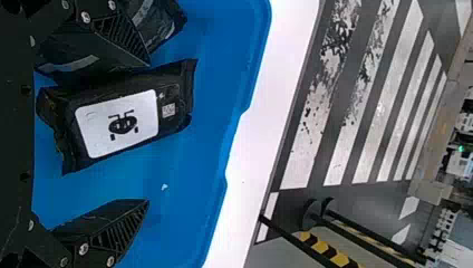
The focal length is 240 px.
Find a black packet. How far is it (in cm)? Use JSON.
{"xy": [104, 117], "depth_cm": 19.9}
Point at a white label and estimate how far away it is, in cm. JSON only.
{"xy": [118, 122], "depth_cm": 21.0}
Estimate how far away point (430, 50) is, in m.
3.62
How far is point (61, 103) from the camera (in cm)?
17.7
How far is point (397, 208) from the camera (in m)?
4.95
